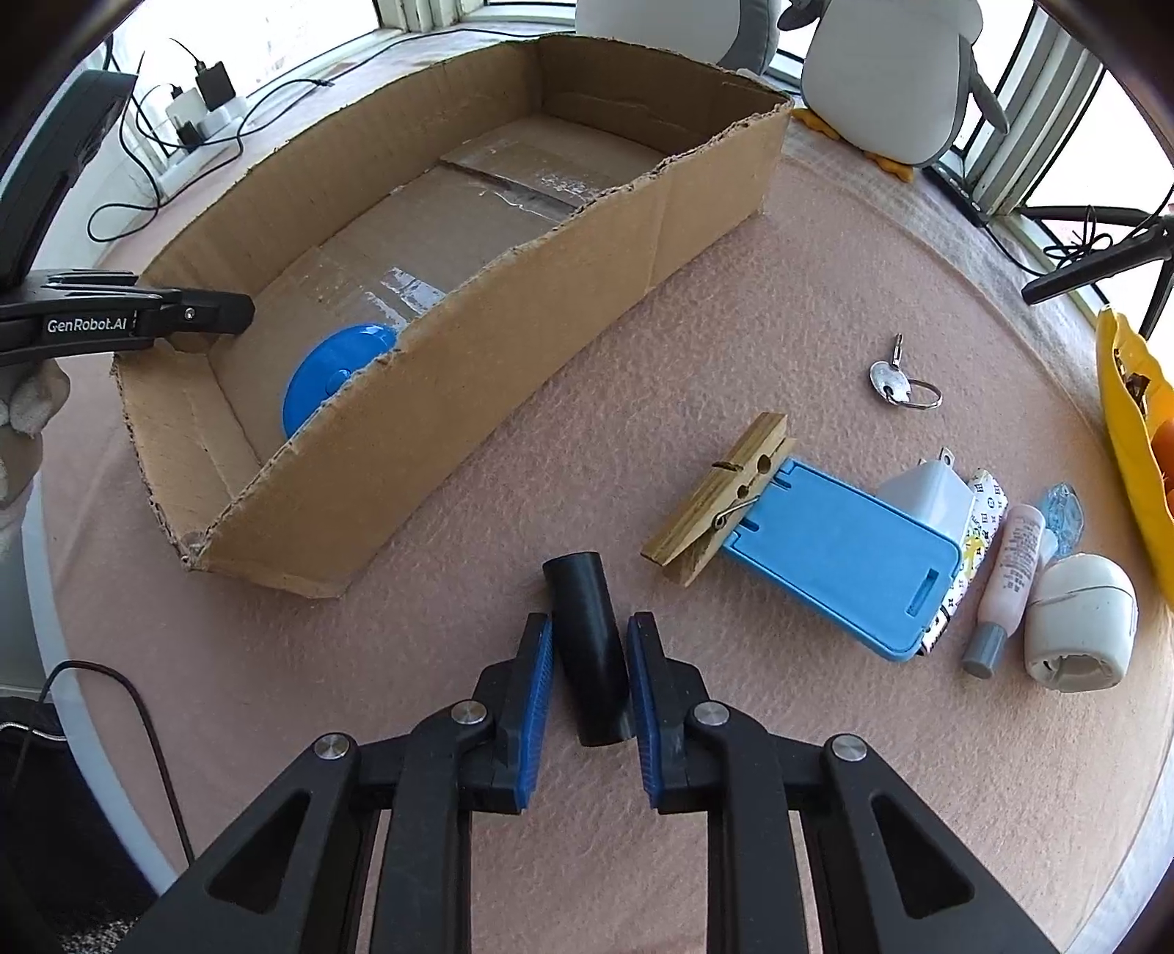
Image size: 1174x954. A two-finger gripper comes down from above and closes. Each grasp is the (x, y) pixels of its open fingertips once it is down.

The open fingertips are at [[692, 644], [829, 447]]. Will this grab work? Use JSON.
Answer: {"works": true}

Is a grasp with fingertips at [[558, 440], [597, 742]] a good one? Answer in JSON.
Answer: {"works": false, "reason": "misses"}

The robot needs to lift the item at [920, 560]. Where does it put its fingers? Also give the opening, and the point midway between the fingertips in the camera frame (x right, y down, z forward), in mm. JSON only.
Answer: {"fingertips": [[723, 412], [839, 680]], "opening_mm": 90, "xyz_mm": [58, 10, 124]}

